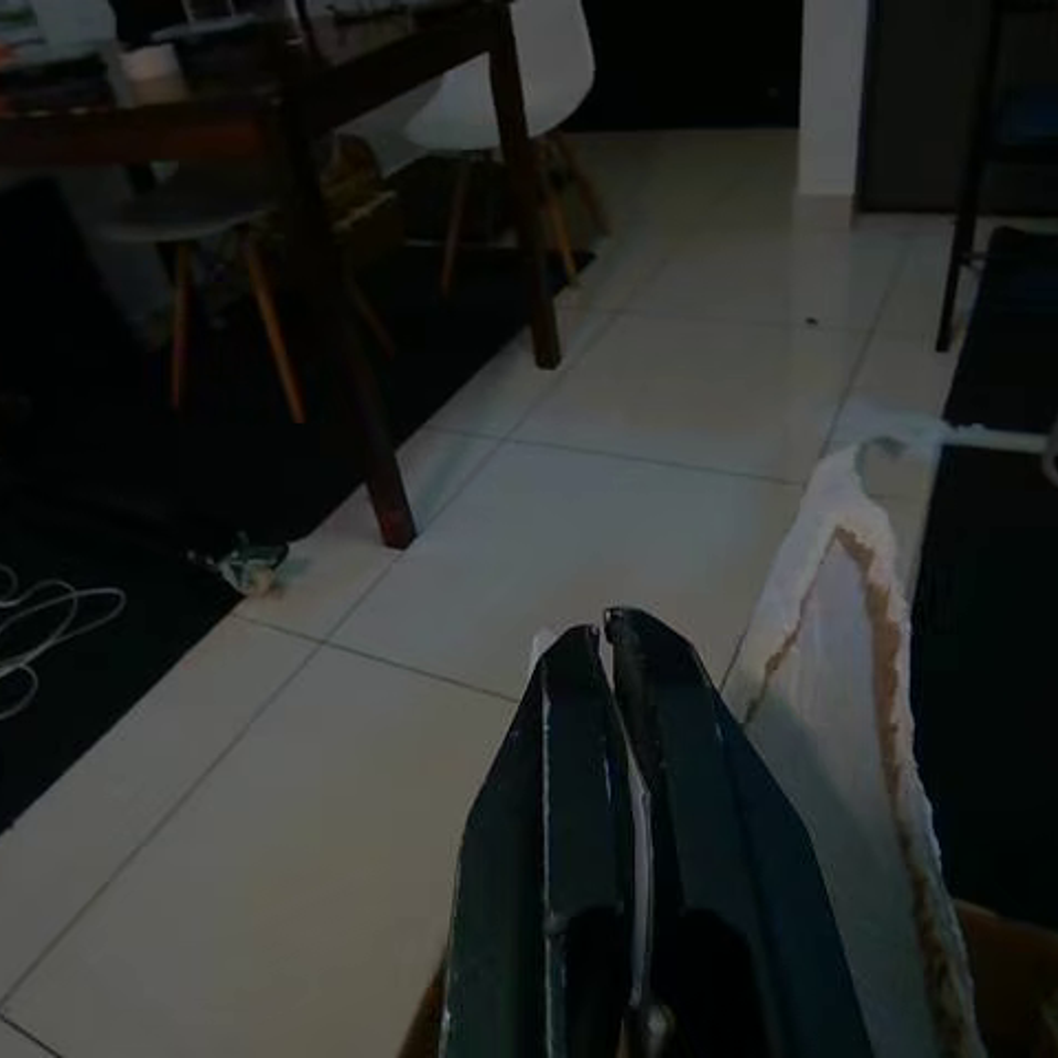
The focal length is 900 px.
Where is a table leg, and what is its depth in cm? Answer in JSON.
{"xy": [311, 252], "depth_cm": 109.3}
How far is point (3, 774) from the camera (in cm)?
112.7
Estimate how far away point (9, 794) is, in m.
1.101
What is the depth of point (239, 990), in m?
0.878
